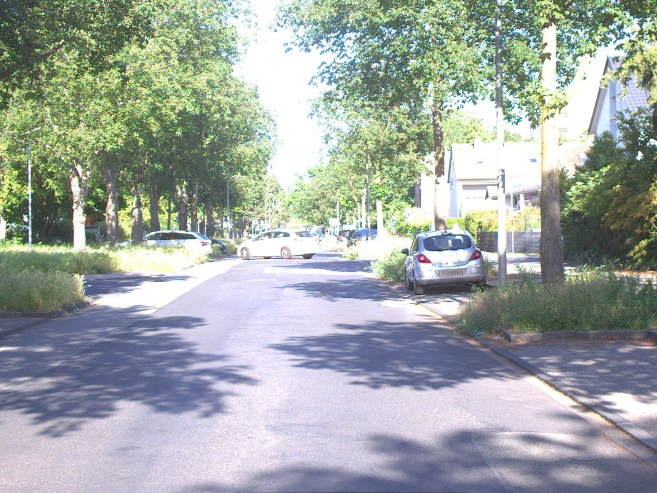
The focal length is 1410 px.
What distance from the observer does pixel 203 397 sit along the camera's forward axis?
1242 centimetres

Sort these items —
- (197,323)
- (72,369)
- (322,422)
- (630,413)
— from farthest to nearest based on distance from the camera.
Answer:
(197,323), (72,369), (630,413), (322,422)

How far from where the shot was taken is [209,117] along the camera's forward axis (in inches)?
2584

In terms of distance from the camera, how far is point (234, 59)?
200 feet

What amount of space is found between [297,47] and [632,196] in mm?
10463

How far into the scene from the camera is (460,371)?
15.3m

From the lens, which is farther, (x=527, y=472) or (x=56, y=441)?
(x=56, y=441)

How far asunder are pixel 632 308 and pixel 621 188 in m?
23.0

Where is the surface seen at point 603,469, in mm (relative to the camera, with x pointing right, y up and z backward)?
(1813, -1462, -9254)

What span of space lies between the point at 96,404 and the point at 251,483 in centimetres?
420

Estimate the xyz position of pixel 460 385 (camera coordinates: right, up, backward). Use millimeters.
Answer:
(1328, -1385, -14136)

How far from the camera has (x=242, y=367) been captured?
1515 cm

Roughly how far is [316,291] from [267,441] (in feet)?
73.7

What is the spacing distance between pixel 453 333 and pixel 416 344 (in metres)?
2.15

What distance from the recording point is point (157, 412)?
11.6 metres

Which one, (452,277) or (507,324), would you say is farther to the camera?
(452,277)

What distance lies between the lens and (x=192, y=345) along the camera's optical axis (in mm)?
18229

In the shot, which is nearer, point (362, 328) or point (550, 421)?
point (550, 421)

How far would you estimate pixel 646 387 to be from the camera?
13780 millimetres

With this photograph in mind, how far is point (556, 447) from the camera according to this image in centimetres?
1026

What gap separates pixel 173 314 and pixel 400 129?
4229cm

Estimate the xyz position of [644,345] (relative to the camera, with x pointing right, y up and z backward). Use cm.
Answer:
(402, -125, -1786)

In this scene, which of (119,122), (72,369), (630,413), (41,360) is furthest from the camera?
(119,122)
